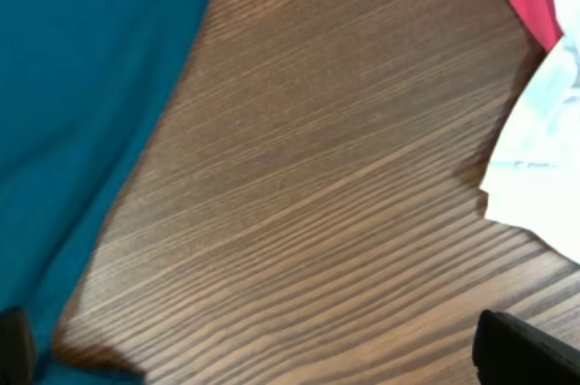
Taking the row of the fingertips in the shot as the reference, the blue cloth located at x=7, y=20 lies above it.
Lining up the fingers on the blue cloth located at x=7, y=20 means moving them 7 inches left and 1 inch up.
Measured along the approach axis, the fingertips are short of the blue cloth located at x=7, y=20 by 10 inches.
